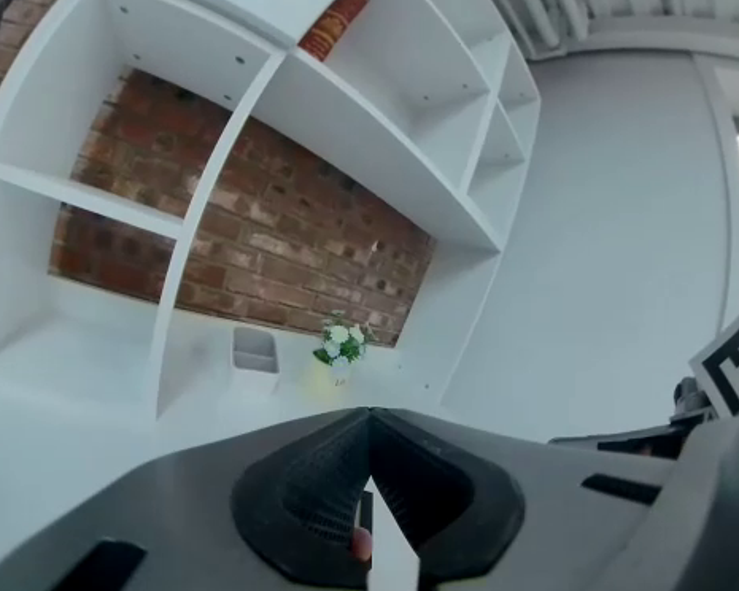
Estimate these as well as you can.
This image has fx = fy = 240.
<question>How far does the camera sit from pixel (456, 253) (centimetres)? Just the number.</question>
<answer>76.3</answer>
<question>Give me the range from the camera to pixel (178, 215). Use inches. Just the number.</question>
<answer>16.2</answer>
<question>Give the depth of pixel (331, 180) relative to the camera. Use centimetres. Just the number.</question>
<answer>59.6</answer>
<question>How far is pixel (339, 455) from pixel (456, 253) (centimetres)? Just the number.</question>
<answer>77.2</answer>
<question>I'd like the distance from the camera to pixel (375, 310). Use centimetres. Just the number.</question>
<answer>83.3</answer>
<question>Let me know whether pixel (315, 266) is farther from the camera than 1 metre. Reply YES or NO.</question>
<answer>NO</answer>
